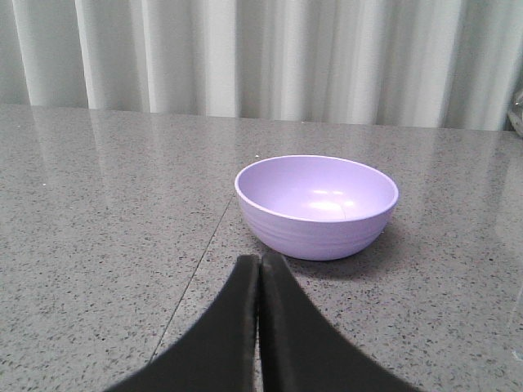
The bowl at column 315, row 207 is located 10.7in from the end effector's fingertips.
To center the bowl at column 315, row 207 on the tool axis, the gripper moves 2.2in right and 3.5in down.
